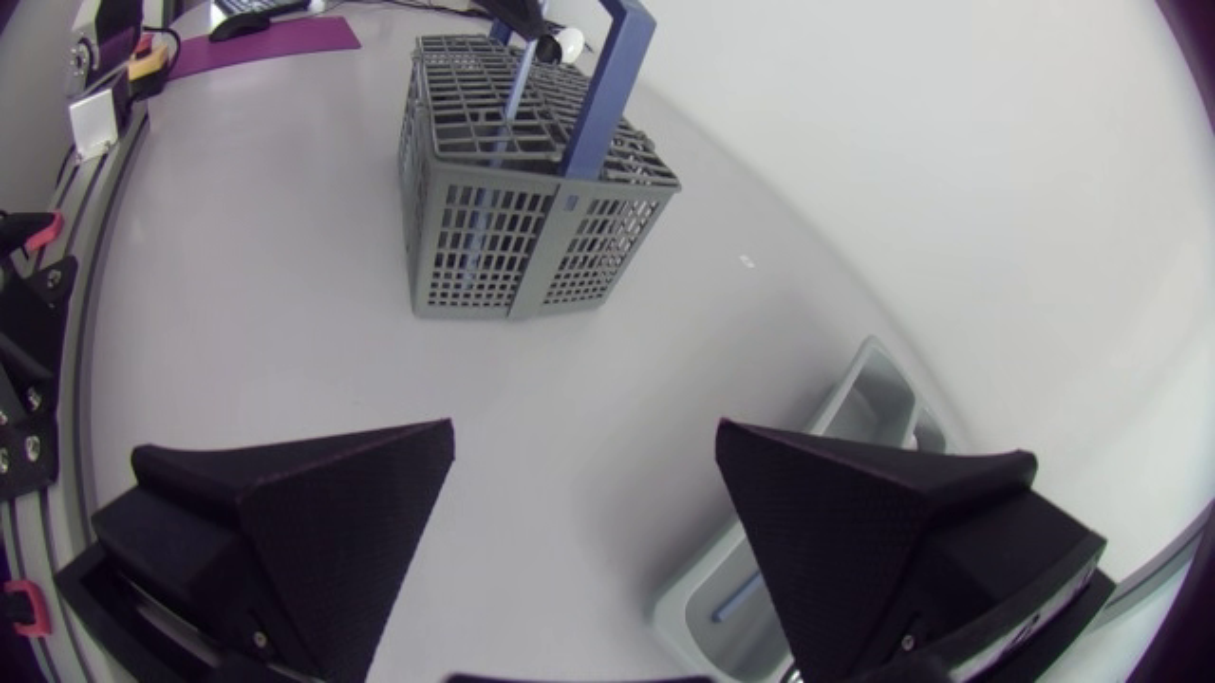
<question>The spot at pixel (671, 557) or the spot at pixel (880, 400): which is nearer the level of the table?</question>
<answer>spot at pixel (671, 557)</answer>
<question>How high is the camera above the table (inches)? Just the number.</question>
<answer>8.8</answer>
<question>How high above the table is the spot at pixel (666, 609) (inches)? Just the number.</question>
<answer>1.3</answer>
